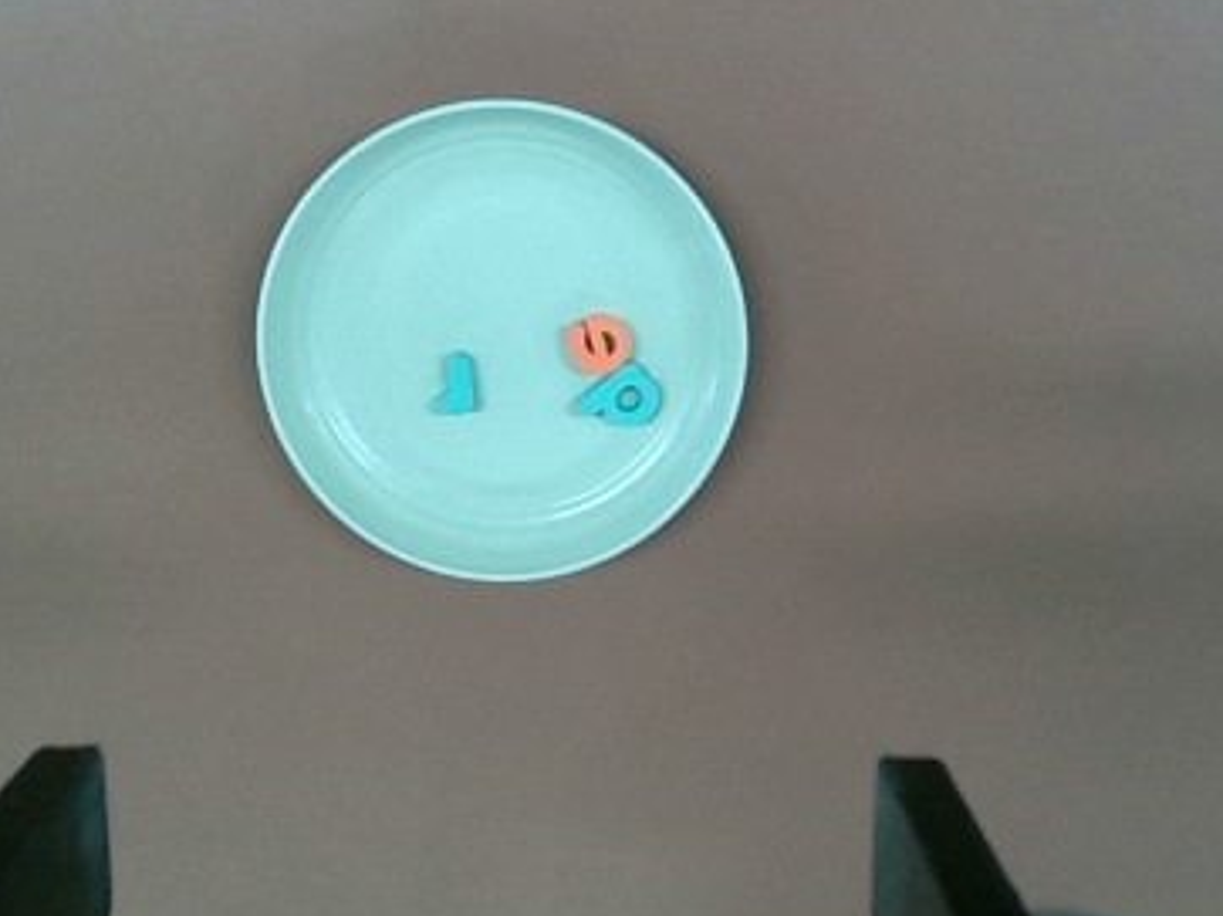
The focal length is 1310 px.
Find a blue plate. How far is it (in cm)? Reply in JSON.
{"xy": [481, 228], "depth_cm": 54.3}
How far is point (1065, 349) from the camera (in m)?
0.551
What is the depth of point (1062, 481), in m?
0.560
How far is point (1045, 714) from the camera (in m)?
0.578
